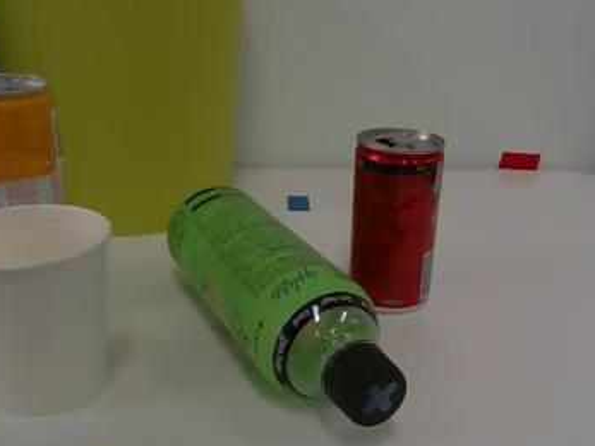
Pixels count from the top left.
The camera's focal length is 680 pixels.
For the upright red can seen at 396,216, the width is 5 cm.
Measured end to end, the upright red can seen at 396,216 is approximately 11 cm.
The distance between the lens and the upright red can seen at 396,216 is 39 cm.
